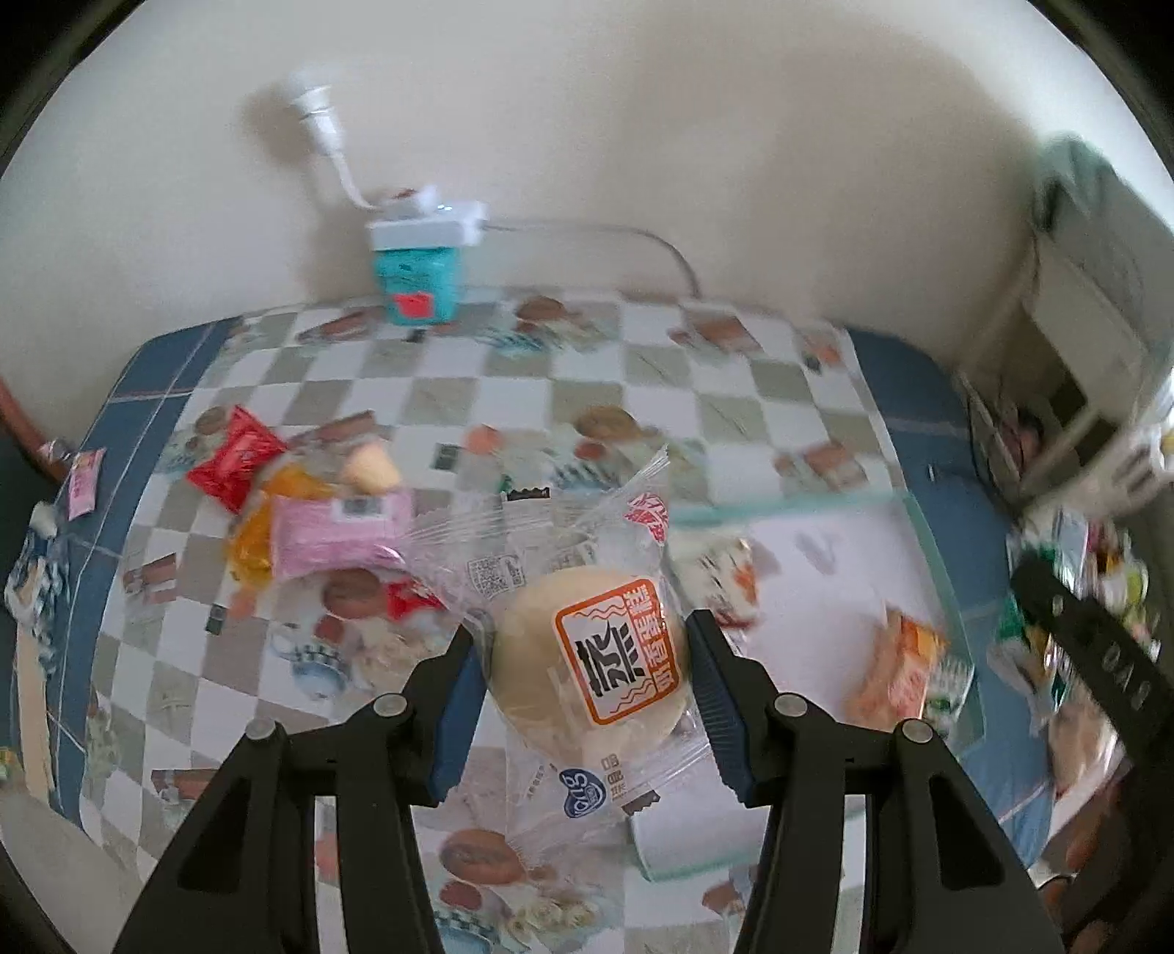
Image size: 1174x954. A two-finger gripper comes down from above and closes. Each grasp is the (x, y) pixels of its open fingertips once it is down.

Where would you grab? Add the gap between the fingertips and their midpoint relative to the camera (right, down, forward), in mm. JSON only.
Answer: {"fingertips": [[619, 862], [665, 852]], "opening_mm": 29, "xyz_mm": [34, 212, 207]}

